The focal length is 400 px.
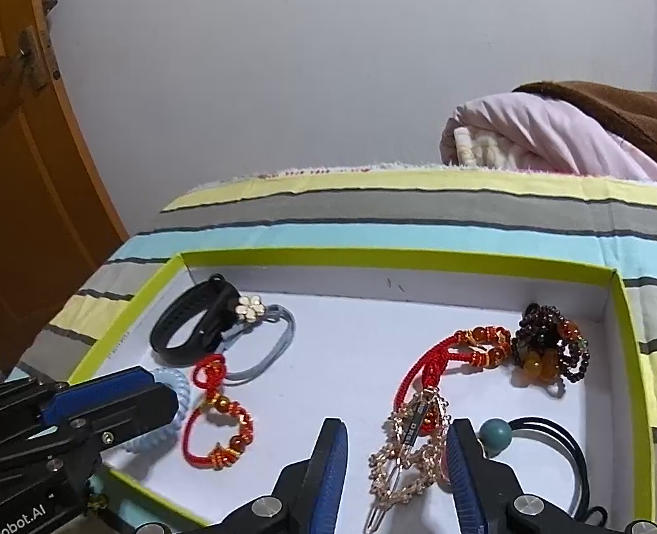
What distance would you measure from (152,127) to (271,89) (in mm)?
409

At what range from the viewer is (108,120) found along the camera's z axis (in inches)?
44.53

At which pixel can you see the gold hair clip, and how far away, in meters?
(410, 467), 0.136 meters

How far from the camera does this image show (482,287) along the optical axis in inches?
7.51

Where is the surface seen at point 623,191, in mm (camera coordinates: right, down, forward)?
(239, -75, 258)

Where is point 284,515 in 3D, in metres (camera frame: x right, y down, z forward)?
(-0.011, 0.051, 0.070)

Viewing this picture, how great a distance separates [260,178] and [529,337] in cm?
35.6

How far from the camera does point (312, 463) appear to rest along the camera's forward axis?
0.091 metres

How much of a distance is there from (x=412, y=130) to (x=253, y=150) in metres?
0.523

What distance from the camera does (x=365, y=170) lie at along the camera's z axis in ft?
1.263

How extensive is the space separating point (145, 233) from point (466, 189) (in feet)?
1.137

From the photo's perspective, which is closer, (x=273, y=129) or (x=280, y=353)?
(x=280, y=353)

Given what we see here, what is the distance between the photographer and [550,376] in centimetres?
14.6

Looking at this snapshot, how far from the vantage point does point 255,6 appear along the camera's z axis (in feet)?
3.243

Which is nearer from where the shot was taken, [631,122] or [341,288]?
[341,288]

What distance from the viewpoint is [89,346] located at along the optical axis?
27.5 centimetres

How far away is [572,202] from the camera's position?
0.261 m

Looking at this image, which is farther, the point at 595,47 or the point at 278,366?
the point at 595,47
